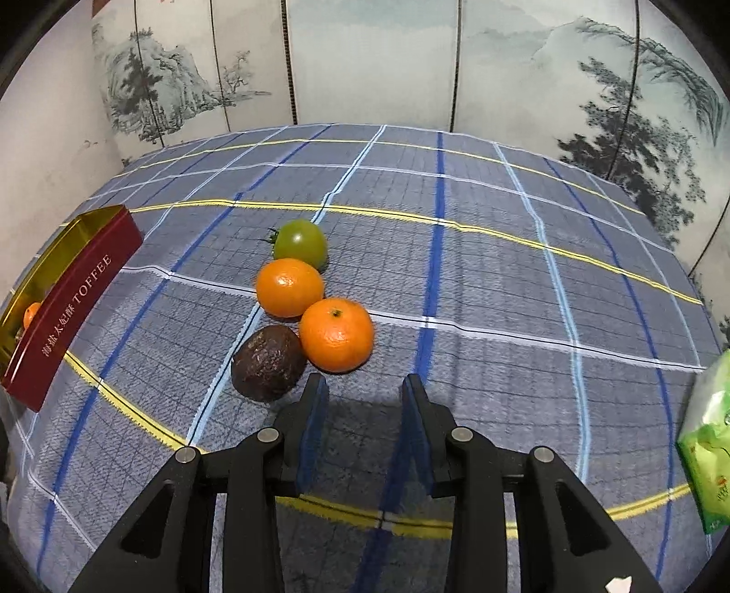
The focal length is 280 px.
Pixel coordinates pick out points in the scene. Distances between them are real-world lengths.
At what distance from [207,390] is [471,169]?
1.203 feet

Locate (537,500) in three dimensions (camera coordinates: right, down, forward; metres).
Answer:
(0.043, 0.047, 0.048)

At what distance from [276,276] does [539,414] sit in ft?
0.532

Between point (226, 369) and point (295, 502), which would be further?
point (226, 369)

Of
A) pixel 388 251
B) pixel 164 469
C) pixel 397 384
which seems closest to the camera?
pixel 164 469

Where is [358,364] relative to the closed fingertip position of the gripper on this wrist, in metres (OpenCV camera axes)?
(-0.003, -0.010, 0.007)

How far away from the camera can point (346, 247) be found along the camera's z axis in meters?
0.207

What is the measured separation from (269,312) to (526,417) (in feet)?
0.503

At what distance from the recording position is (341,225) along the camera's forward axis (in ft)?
0.742

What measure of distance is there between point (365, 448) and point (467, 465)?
2.59 inches

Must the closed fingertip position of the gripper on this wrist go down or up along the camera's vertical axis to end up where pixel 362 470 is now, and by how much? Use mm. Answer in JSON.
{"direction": "down", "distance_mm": 35}

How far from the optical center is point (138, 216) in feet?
0.920

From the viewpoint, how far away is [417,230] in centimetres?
22.1

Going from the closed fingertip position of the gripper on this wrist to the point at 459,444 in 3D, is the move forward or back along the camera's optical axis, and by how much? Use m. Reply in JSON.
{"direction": "back", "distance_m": 0.059}

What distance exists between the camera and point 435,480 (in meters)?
0.063

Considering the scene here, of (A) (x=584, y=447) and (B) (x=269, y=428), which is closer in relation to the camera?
(B) (x=269, y=428)

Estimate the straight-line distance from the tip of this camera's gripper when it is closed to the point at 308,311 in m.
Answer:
0.046

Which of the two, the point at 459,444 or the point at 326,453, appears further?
the point at 326,453

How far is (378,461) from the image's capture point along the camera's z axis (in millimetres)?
114

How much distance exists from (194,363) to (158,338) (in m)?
0.043

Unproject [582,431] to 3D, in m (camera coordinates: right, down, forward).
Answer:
(0.124, 0.068, 0.111)

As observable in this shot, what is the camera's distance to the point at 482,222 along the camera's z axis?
23.0 cm

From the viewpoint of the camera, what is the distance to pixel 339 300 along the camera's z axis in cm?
13.9

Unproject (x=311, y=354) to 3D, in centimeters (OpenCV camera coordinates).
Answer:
(-2.5, 2.1, 13.1)

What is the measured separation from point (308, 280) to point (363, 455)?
94mm

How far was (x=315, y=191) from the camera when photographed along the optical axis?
269 millimetres

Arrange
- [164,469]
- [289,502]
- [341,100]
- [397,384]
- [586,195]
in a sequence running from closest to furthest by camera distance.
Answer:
1. [164,469]
2. [289,502]
3. [397,384]
4. [586,195]
5. [341,100]
